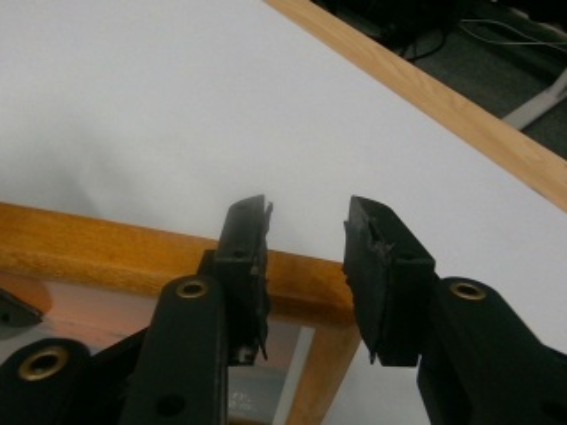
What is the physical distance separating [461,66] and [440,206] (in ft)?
5.010

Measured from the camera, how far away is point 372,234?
0.279ft

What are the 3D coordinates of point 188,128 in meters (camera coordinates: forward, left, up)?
(0.324, 0.081, 0.072)

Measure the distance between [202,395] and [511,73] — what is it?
6.184 feet

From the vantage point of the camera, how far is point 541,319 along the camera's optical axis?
25.4 centimetres

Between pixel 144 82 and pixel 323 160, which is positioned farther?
pixel 144 82

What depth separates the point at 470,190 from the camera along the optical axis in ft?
1.033

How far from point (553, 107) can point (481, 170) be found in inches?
55.78

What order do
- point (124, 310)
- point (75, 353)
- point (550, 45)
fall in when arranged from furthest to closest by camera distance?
point (550, 45) > point (124, 310) > point (75, 353)

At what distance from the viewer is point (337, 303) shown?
97mm

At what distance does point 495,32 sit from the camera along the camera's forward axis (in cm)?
177.4

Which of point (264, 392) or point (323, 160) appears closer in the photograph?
point (264, 392)

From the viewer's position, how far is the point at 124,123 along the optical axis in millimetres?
320

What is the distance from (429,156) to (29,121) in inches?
13.29

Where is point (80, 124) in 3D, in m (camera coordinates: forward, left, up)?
(0.314, 0.170, 0.073)

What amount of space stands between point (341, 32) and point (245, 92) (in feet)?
0.631

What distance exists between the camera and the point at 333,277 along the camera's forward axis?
104 millimetres

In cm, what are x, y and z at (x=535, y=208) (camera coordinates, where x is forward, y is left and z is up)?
(31.1, -19.9, 0.4)

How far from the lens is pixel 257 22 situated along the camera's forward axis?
17.18 inches

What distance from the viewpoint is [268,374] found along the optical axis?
126mm

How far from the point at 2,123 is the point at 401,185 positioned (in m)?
0.329

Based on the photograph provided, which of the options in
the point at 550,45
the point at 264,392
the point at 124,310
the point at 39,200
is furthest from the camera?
the point at 550,45

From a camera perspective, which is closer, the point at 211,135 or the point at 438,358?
the point at 438,358
